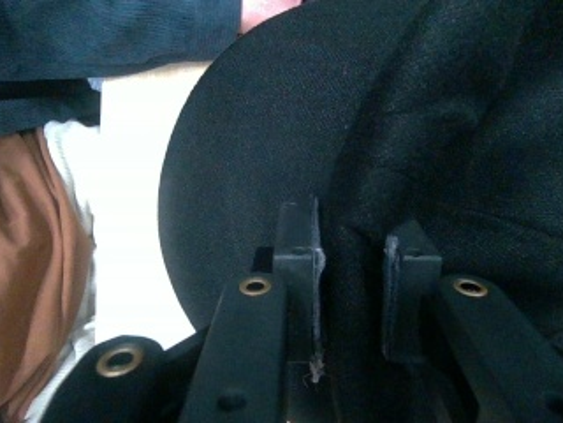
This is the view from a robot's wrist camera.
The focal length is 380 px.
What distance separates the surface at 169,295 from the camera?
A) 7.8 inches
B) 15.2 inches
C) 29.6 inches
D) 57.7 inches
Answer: B) 15.2 inches
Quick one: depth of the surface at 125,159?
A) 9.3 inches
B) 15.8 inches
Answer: B) 15.8 inches
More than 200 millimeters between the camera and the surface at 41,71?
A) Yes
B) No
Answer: A) Yes
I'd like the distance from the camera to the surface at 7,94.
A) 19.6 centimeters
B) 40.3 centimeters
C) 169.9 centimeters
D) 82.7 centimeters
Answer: B) 40.3 centimeters
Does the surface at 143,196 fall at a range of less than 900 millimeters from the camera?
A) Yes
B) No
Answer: A) Yes
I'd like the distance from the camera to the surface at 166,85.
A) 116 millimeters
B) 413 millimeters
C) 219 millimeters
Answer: B) 413 millimeters
